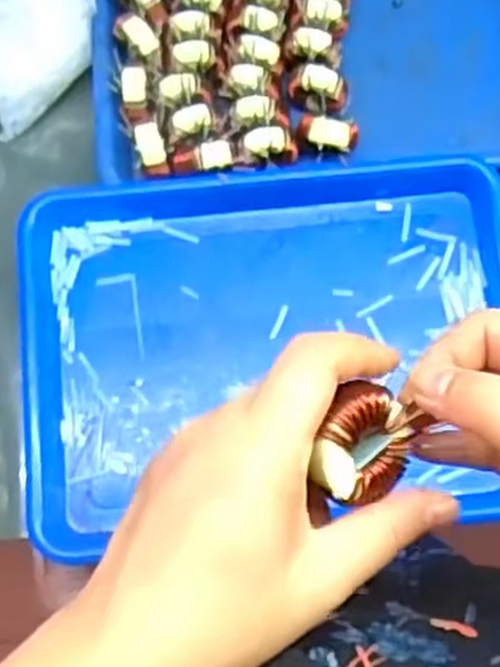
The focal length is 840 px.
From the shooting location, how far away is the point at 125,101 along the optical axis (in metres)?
0.585

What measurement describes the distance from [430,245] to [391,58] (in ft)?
0.509

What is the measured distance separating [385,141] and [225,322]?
17.7 centimetres

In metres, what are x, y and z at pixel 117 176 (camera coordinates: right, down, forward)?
(-0.091, -0.108, 0.587)

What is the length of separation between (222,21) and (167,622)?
1.559ft

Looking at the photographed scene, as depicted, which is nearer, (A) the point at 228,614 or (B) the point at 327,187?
(A) the point at 228,614

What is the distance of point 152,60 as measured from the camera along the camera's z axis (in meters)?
0.595

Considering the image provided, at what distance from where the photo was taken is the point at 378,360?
0.954 feet

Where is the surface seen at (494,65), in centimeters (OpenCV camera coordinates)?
(18.4, -20.1, 62.1)

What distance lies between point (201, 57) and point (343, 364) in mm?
370

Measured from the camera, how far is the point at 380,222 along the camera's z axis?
0.588 meters

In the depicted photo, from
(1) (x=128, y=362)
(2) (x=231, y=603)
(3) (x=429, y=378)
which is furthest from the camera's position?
(1) (x=128, y=362)

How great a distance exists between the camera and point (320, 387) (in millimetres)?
272

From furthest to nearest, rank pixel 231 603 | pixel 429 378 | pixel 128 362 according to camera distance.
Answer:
1. pixel 128 362
2. pixel 429 378
3. pixel 231 603

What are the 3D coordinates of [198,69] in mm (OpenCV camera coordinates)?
(-35, -182, 586)

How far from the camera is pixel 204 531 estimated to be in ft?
0.842

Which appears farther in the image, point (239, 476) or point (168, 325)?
point (168, 325)

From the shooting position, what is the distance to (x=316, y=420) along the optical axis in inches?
10.70

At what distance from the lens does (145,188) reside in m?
0.582

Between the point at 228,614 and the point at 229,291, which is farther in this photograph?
the point at 229,291

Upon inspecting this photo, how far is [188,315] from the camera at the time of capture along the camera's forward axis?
22.90 inches

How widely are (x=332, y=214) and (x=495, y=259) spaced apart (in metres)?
0.118

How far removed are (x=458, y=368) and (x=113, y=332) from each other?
339 mm
